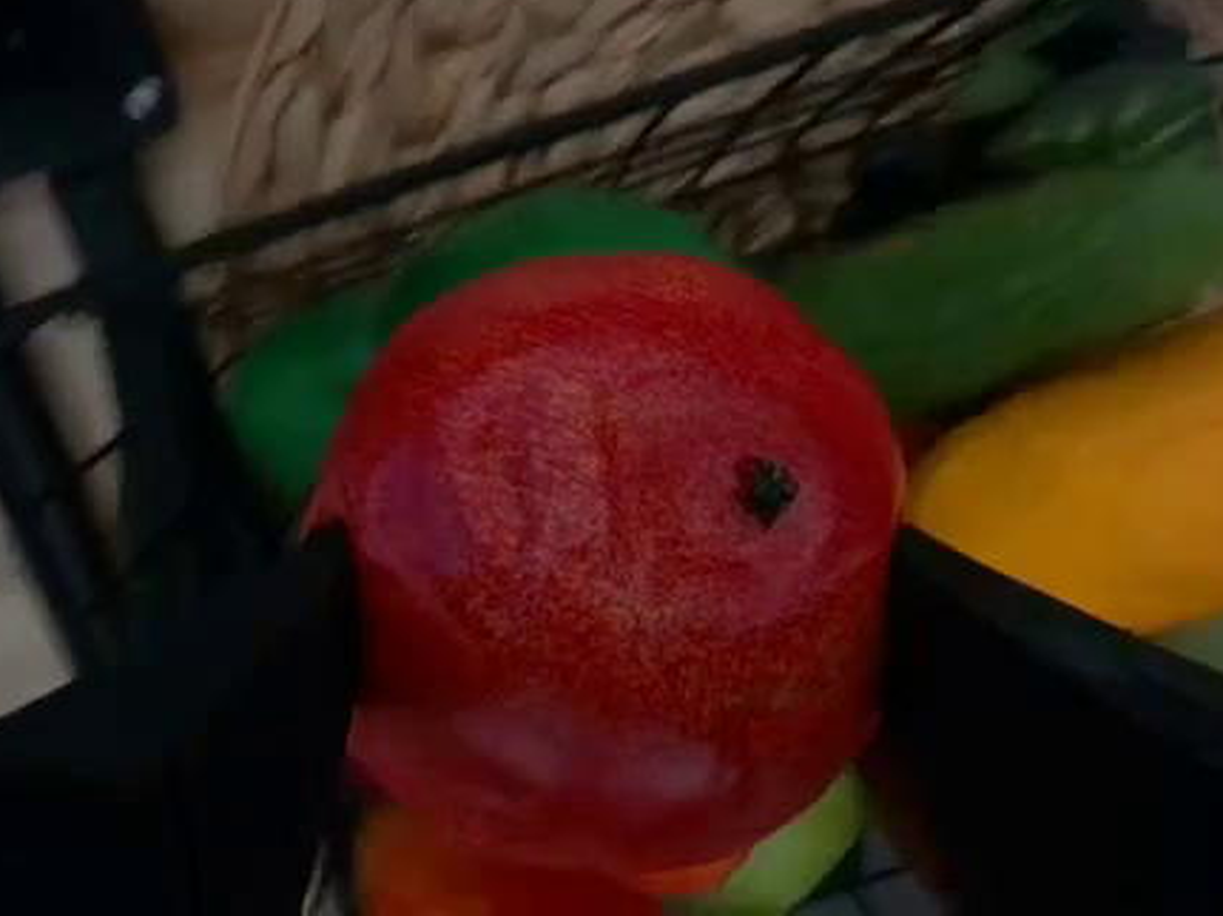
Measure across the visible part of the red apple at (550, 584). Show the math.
Actual size ≈ 5.4 cm
Opposite edges: (362, 584), (883, 584)
Size in the image = 883 - 362 = 521 px
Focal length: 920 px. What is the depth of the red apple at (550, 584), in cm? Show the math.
Depth = focal length × actual size / size in the image = 920 × 5.4 / 521 = 9.5 cm
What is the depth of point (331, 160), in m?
0.280
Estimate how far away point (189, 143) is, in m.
0.282
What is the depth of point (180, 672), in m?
0.068
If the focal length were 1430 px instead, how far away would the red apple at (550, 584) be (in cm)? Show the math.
Depth = focal length × actual size / size in the image = 1430 × 5.4 / 521 = 14.8 cm
